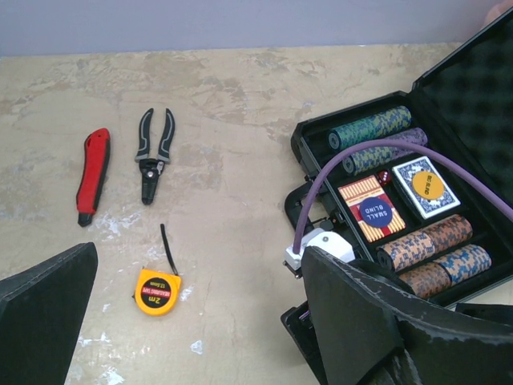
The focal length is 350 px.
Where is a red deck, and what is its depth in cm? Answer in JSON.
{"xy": [356, 190], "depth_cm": 52.1}
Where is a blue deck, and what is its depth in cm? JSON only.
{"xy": [436, 208], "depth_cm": 51.5}
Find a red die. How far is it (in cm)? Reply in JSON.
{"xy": [379, 177], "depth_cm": 53.6}
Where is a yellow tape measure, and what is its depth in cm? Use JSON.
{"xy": [158, 292], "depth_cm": 45.9}
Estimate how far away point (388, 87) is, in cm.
64.3
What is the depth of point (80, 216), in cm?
51.2
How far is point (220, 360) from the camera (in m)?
0.45
